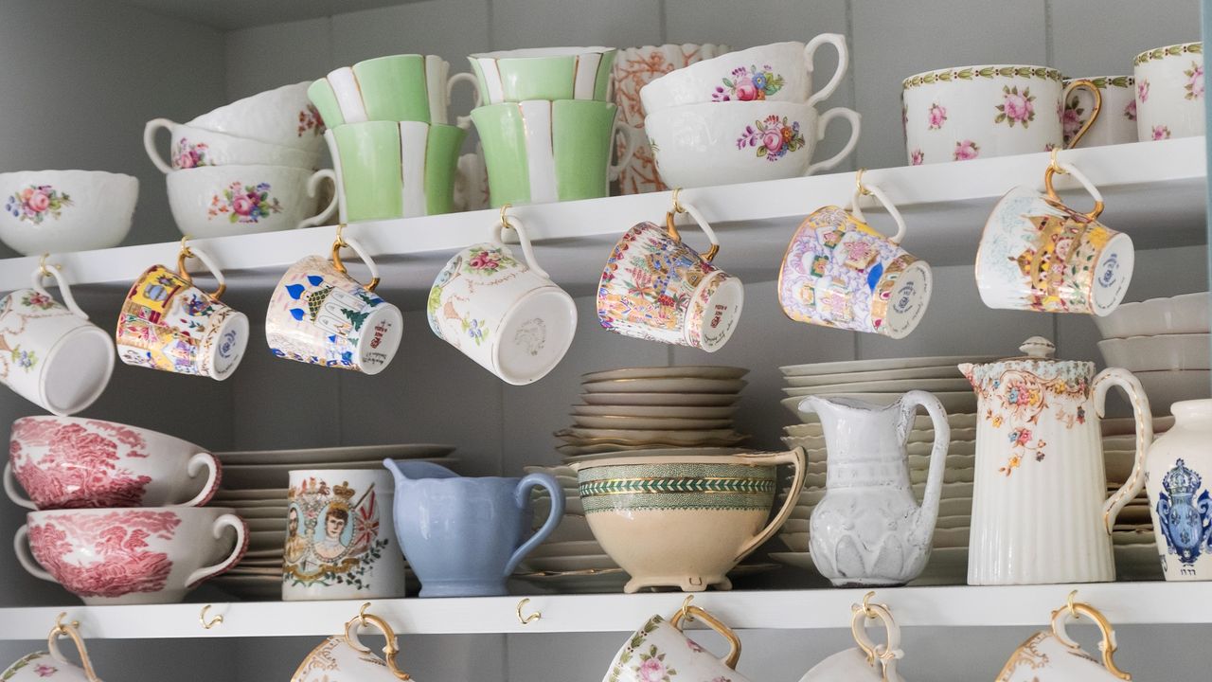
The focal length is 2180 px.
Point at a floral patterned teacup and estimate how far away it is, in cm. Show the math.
Position in the image: (749, 77)
Opposite edges: (640, 96), (848, 60)
Size in pixels = √((848 − 640)² + (96 − 60)²) = 211 px
Actual size ≈ 13.3 cm
Distance from the camera = focal length × actual size / size in pixels = 2180 × 13.3 / 211 = 137.4 cm
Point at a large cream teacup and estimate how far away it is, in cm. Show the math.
Position in the image: (684, 513)
Opposite edges: (589, 523), (797, 499)
Size in pixels = √((797 − 589)² + (523 − 499)²) = 209 px
Actual size ≈ 13.0 cm
Distance from the camera = focal length × actual size / size in pixels = 2180 × 13.0 / 209 = 135.6 cm
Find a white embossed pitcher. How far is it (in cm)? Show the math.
Position in the image: (1047, 470)
Opposite edges: (1038, 583), (1055, 346)
Size in pixels = √((1055 − 1038)² + (583 − 346)²) = 238 px
Actual size ≈ 14.1 cm
Distance from the camera = focal length × actual size / size in pixels = 2180 × 14.1 / 238 = 129.2 cm
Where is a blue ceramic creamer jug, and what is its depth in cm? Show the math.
Position in the image: (467, 526)
Opposite edges: (395, 521), (550, 533)
Size in pixels = √((550 − 395)² + (533 − 521)²) = 155 px
Actual size ≈ 10.1 cm
Distance from the camera = focal length × actual size / size in pixels = 2180 × 10.1 / 155 = 142.1 cm
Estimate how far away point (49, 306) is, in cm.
147.0
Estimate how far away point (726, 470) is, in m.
1.354
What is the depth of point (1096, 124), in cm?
139.6
